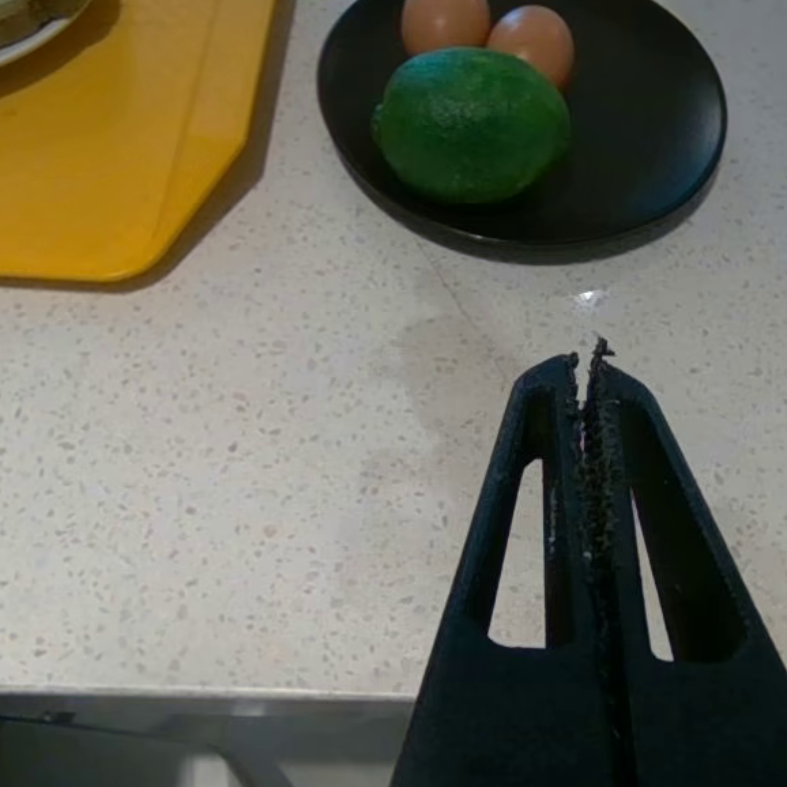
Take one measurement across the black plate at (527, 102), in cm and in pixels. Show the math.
Physical size ≈ 19.9 cm
Endpoints: (320, 102), (725, 102)
Size in the image = 725 − 320 = 405 px
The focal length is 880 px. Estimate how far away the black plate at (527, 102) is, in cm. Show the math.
Distance = focal length × physical size / size in the image = 880 × 19.9 / 405 = 43.2 cm
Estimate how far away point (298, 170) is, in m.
0.41
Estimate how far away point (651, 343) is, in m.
0.39
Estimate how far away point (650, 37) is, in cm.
46.2
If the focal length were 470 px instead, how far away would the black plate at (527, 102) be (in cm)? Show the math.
Distance = focal length × physical size / size in the image = 470 × 19.9 / 405 = 23.1 cm
